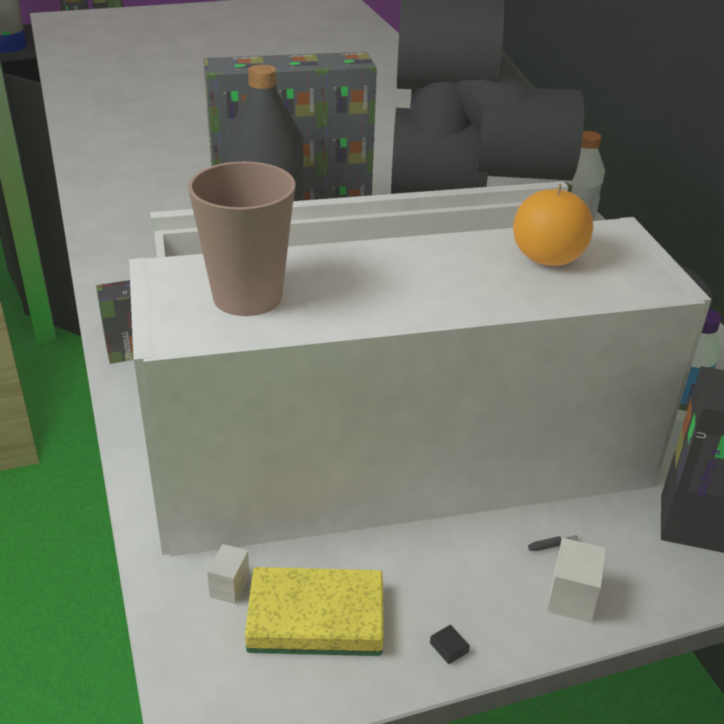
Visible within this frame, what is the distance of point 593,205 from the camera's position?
131.7 cm

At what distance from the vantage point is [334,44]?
204.1 centimetres

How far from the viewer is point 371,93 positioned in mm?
1130

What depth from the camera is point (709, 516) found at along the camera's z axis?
34.16 inches

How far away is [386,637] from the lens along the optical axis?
2.629 ft

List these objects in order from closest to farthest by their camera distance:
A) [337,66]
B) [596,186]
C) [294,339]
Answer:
1. [294,339]
2. [337,66]
3. [596,186]

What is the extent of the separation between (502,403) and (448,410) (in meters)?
0.051

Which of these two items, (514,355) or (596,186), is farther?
(596,186)

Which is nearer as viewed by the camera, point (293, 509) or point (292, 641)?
point (292, 641)

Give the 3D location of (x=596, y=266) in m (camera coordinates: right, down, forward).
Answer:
(0.217, -0.088, 0.868)

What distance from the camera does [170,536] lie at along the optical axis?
2.793 ft

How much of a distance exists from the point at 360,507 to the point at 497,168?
43.6 cm

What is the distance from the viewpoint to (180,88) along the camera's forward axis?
1.806 metres

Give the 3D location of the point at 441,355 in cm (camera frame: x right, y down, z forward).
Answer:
(6.7, -0.6, 79.4)

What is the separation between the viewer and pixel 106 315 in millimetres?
1059

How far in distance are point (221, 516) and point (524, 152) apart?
528 mm

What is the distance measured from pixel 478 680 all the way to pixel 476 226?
0.492 metres

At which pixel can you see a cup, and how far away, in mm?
(244, 233), 728 mm
